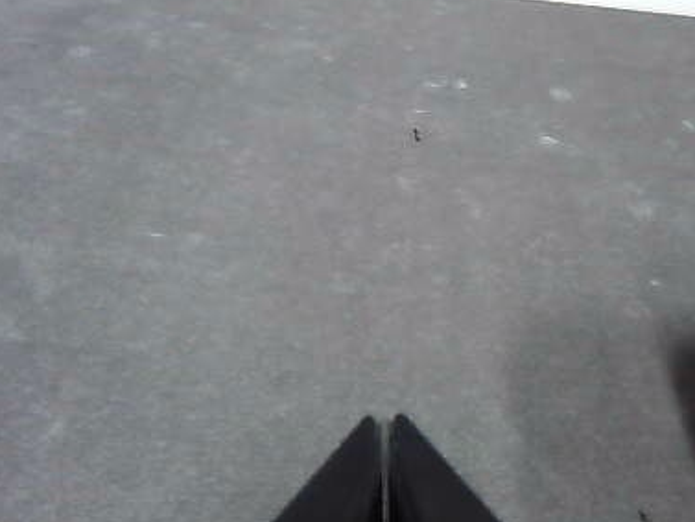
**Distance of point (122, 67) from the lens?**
52.1 cm

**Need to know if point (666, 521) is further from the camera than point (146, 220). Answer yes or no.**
no

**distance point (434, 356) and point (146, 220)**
14.9 cm

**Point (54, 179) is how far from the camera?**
40.8 cm

